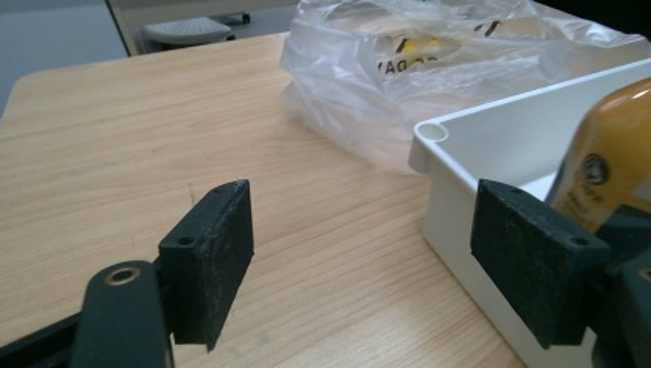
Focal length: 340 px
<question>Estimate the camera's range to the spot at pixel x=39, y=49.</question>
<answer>Looks like 111.8 cm.</answer>
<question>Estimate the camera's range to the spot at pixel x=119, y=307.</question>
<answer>Looks like 5.7 cm.</answer>
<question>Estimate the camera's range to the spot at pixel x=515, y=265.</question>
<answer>Looks like 8.3 cm.</answer>
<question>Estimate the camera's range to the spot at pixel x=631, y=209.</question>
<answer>Looks like 11.2 cm.</answer>
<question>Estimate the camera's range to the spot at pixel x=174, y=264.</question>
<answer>Looks like 6.8 cm.</answer>
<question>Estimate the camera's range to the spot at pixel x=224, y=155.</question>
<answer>Looks like 29.6 cm.</answer>
